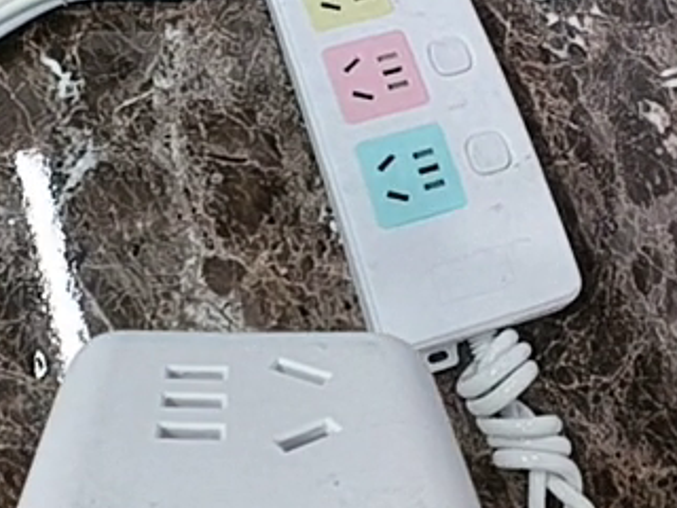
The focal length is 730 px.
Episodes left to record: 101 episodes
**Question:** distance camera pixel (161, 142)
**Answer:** 29.9 centimeters.

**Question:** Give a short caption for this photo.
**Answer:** White power sockets on brown marble

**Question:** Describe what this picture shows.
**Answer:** Two white pieces of electrical socket equipment, one with colored socket panels and a coiled white cord, sit on a brown marbled surface.

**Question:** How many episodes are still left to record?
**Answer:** 101 episodes

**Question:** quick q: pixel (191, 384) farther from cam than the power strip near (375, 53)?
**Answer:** No.

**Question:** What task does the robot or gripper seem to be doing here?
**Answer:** Possibly handling power strips

